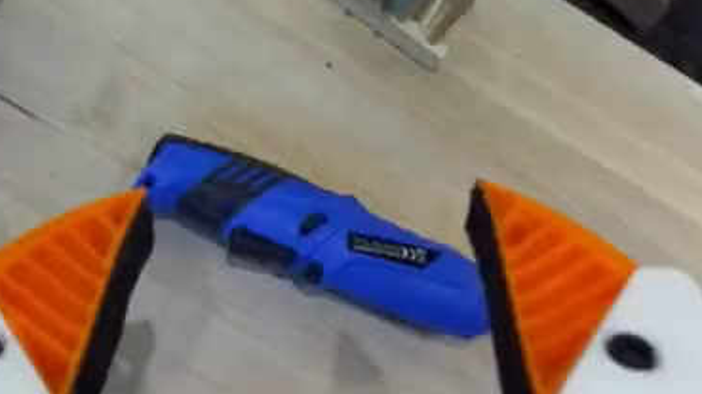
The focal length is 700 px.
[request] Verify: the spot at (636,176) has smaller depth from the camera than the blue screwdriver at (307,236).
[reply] No.
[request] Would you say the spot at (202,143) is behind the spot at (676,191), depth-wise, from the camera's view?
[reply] No.
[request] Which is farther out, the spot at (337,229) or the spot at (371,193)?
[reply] The spot at (371,193).
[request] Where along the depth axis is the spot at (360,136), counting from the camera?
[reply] Approximately 43.5 cm.
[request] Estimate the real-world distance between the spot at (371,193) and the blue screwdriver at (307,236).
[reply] Approximately 8.3 cm.
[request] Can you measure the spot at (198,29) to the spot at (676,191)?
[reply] Approximately 35.9 cm.
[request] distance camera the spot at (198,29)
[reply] Approximately 41.7 cm.
